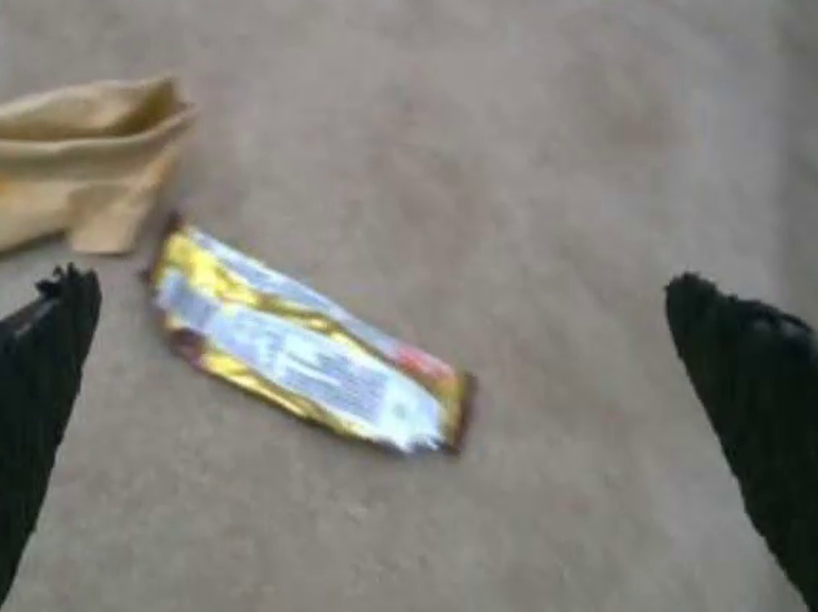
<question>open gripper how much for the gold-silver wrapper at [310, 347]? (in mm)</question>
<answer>Best guess: 69 millimetres.</answer>
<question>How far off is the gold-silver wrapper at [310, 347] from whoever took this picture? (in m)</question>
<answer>It's about 0.409 metres away.</answer>
